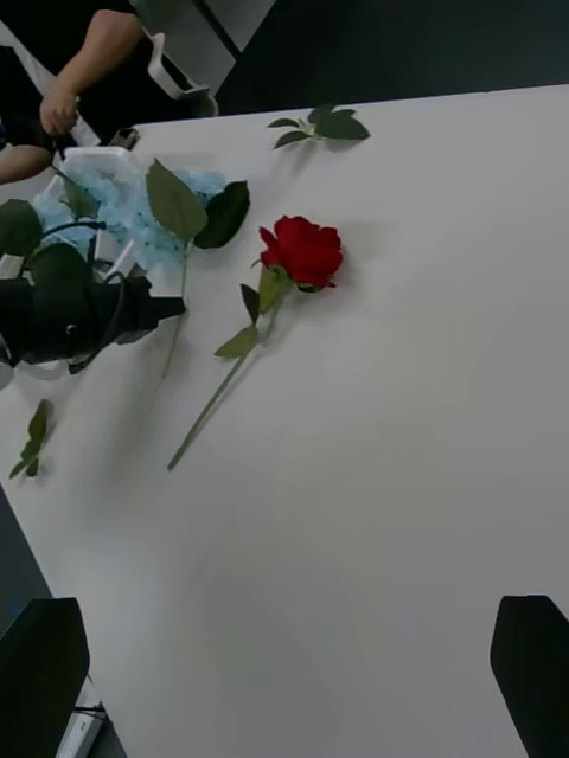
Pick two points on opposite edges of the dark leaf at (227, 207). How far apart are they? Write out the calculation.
True span ≈ 10.1 cm
Opposite edges: (213, 247), (237, 183)
Span in the image = √((237 − 213)² + (247 − 183)²) = 68 px
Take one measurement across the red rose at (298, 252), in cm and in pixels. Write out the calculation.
True span ≈ 7.7 cm
Opposite edges: (264, 252), (340, 252)
Span in the image = 340 − 264 = 76 px
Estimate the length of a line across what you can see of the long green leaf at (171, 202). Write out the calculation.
True span ≈ 9.2 cm
Opposite edges: (146, 179), (200, 230)
Span in the image = √((200 − 146)² + (230 − 179)²) = 74 px
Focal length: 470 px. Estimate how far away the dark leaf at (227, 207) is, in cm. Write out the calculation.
Depth = focal length × true span ÷ span in the image = 470 × 10.1 ÷ 68 = 69.8 cm
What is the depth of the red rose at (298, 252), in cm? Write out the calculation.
Depth = focal length × true span ÷ span in the image = 470 × 7.7 ÷ 76 = 47.6 cm
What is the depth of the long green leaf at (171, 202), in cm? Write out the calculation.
Depth = focal length × true span ÷ span in the image = 470 × 9.2 ÷ 74 = 58.4 cm
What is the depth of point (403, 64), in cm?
182.7
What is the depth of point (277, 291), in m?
0.522
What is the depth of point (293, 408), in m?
0.458
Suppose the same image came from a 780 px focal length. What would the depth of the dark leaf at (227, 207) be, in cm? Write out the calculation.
Depth = focal length × true span ÷ span in the image = 780 × 10.1 ÷ 68 = 115.9 cm
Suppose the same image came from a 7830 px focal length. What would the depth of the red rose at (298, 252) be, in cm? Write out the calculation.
Depth = focal length × true span ÷ span in the image = 7830 × 7.7 ÷ 76 = 793.3 cm
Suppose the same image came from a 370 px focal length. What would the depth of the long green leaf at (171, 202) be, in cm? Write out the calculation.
Depth = focal length × true span ÷ span in the image = 370 × 9.2 ÷ 74 = 46.0 cm
